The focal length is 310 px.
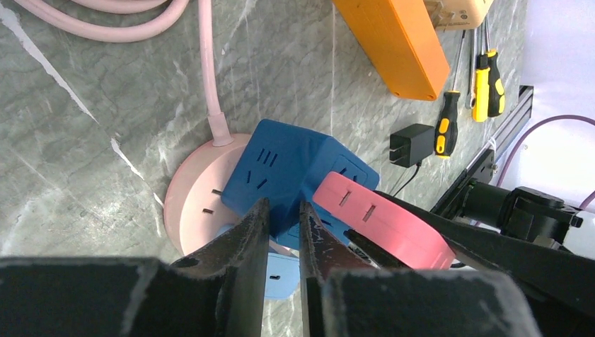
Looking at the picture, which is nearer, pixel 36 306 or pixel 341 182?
pixel 36 306

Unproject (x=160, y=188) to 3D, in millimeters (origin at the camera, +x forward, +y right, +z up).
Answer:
(191, -86, -13)

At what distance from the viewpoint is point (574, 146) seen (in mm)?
613

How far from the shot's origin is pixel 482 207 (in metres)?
0.467

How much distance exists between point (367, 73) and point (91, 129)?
225mm

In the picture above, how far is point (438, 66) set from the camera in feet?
0.887

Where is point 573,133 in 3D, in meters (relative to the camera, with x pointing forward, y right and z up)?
(0.599, 0.546, 0.069)

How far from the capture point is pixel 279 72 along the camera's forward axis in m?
0.223

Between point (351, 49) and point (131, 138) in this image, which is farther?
point (351, 49)

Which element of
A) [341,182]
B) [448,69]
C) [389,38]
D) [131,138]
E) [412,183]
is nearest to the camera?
[341,182]

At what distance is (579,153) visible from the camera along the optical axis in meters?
0.613

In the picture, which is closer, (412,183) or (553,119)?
(412,183)

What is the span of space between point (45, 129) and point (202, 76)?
0.085m

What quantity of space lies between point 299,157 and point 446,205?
0.392 meters

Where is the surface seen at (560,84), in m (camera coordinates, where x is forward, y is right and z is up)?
(0.565, 0.491, 0.156)

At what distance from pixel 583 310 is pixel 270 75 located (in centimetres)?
20.0

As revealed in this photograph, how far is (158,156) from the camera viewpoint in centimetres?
18.5

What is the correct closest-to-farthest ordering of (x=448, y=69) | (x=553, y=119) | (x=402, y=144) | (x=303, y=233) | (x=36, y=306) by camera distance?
(x=36, y=306)
(x=303, y=233)
(x=448, y=69)
(x=402, y=144)
(x=553, y=119)

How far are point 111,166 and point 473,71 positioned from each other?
438 millimetres

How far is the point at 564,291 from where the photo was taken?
0.101m

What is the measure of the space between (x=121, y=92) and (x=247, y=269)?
0.139 meters

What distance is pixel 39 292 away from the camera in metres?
0.032

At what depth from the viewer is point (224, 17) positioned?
0.616ft
